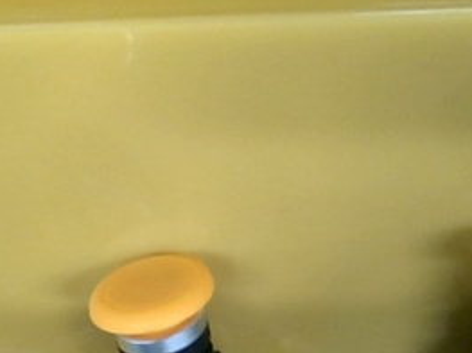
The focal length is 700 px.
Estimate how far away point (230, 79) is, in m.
0.209
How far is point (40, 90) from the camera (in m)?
0.213
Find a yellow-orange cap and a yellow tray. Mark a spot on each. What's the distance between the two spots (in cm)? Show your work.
Yellow-orange cap: pixel (153, 296), depth ≈ 21.0 cm
Yellow tray: pixel (316, 104), depth ≈ 21.0 cm
Offset across the image ≈ 7.6 cm
Depth offset = 21.0 - 21.0 = 0.0 cm
Distance = sqrt(offset across the image^2 + depth offset^2) = sqrt(7.6^2 + 0.0^2) = 7.6 cm
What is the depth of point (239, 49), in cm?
20.5
